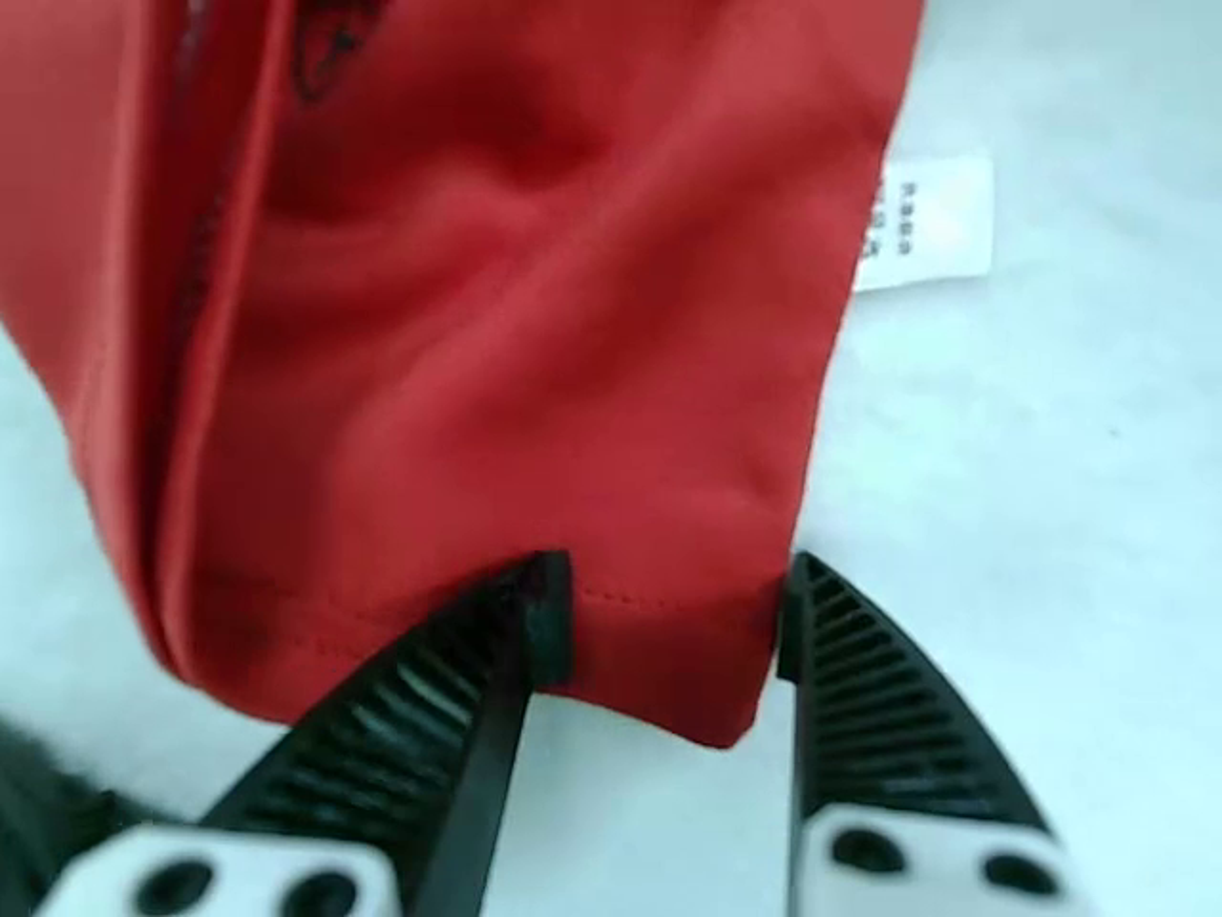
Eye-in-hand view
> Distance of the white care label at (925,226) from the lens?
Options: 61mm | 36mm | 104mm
104mm
